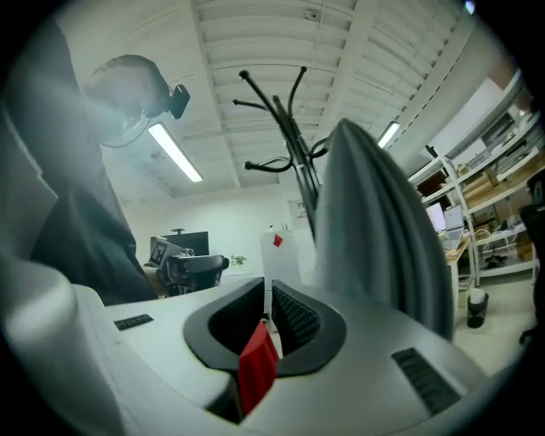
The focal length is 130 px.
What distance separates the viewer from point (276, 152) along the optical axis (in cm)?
221.5

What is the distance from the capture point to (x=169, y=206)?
2623 mm

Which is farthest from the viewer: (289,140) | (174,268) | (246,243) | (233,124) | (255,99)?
(246,243)

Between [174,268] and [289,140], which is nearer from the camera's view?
[174,268]

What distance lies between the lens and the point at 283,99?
1282mm

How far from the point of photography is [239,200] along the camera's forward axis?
271.3cm

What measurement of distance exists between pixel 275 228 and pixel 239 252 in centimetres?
82.1

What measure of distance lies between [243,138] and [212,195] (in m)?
1.476

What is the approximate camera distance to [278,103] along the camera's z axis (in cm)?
38.5

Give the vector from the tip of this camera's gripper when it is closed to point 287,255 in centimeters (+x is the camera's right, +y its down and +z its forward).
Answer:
(26.4, 51.5, 172.2)

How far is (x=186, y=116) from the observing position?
1243mm

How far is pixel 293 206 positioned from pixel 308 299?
2.408m

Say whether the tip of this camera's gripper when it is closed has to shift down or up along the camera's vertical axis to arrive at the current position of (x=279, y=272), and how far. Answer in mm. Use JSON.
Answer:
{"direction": "down", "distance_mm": 758}

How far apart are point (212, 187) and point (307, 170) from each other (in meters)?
2.873

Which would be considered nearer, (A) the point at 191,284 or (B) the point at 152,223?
(A) the point at 191,284

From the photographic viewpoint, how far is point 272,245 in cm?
186.0

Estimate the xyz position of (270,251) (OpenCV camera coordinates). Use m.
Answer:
(0.008, 0.515, 1.832)

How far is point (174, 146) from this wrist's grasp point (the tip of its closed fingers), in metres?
1.825

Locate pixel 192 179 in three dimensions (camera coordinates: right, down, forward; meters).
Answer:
(-1.281, -0.610, 1.897)

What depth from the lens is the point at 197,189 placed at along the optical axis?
8.955 ft

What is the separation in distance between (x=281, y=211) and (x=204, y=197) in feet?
5.729

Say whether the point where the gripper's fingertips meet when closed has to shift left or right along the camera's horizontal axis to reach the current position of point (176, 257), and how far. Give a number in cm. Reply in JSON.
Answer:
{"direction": "left", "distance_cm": 20.0}

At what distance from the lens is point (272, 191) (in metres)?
2.800

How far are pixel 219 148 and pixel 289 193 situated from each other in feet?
4.988

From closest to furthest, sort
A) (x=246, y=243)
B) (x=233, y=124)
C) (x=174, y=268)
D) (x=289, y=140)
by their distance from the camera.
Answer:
(x=174, y=268)
(x=289, y=140)
(x=233, y=124)
(x=246, y=243)

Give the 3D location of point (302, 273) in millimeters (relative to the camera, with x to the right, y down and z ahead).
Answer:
(563, 986, 2061)

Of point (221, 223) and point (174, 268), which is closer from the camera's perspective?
point (174, 268)
